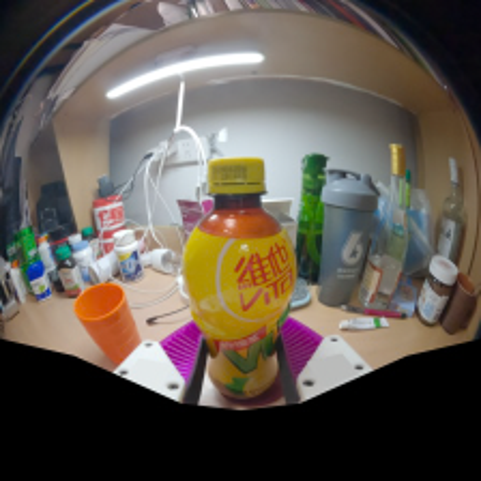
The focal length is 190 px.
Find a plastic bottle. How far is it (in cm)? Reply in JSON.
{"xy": [239, 263], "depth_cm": 7.7}
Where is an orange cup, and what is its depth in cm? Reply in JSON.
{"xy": [114, 333], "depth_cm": 14.7}
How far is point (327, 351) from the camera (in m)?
0.079
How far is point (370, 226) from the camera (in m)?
0.228
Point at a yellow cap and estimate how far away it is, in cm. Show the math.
Pixel: (230, 175)
Endpoints: (209, 176), (263, 176)
Apparent size = 263 - 209 = 54 px
True size ≈ 2.4 cm
Distance = focal length · true size / apparent size = 190 · 2.4 / 54 = 8.4 cm
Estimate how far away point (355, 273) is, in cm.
25.6
